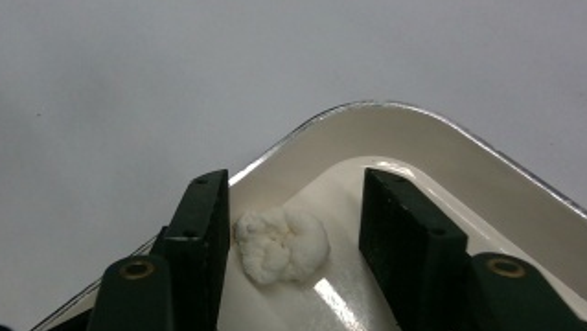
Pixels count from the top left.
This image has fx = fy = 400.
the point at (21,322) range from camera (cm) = 11
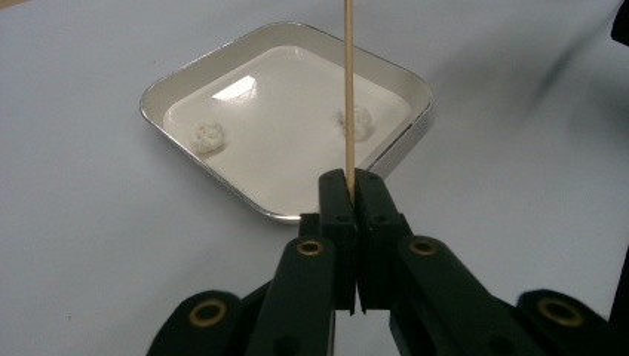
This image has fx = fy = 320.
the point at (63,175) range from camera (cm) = 19
